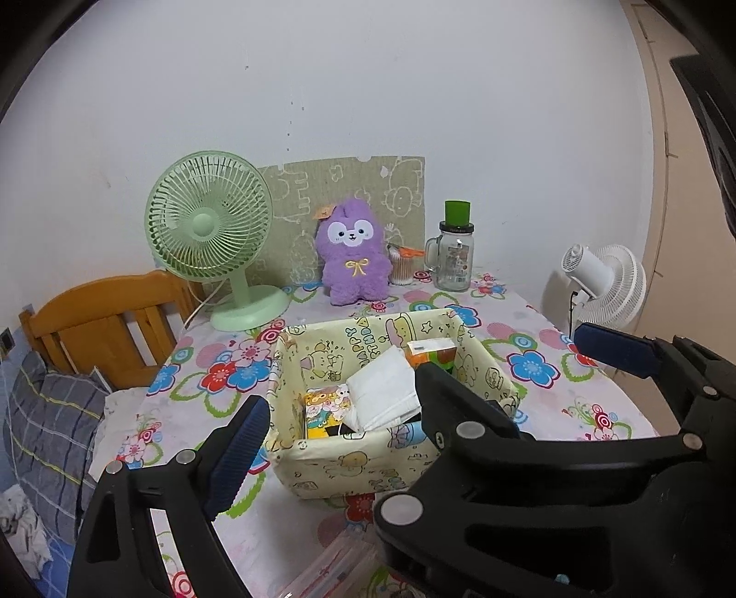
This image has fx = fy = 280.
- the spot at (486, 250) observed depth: 0.704 meters
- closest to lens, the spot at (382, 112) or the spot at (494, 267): the spot at (382, 112)
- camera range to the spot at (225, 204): 0.351 meters
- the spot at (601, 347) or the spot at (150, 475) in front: the spot at (150, 475)
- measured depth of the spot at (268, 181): 0.534 meters
